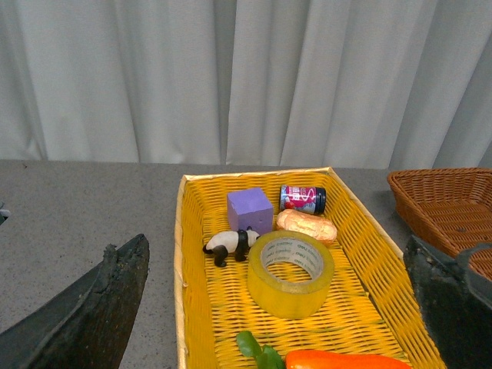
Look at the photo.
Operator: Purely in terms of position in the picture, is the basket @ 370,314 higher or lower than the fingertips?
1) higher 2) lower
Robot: 2) lower
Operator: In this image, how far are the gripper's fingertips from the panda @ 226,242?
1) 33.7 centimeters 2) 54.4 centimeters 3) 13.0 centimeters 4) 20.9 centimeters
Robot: 1) 33.7 centimeters
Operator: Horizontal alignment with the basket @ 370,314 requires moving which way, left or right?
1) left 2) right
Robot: 2) right
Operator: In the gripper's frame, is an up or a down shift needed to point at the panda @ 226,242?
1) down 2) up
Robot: 1) down
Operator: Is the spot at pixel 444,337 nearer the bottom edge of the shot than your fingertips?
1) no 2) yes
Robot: 2) yes
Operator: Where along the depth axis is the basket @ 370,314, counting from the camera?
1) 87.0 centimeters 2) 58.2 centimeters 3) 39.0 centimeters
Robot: 3) 39.0 centimeters
